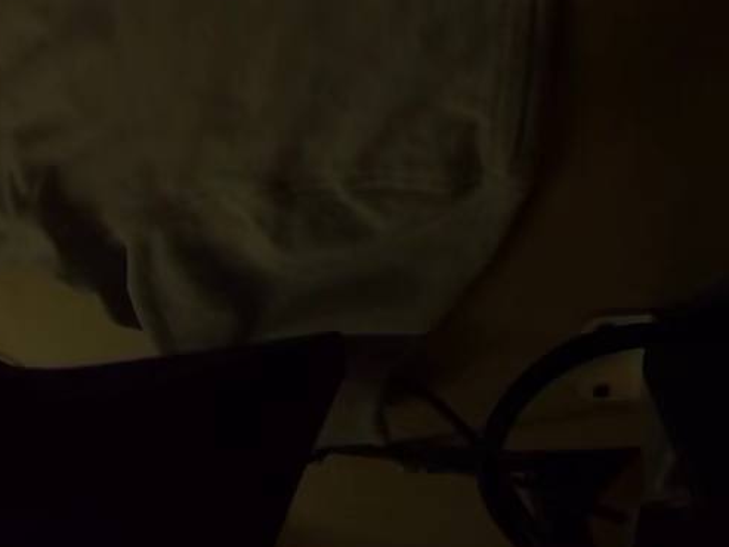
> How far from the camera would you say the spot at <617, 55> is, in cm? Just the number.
10.4
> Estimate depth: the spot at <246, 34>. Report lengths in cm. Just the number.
13.1
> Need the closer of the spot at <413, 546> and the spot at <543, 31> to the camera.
spot at <543, 31>
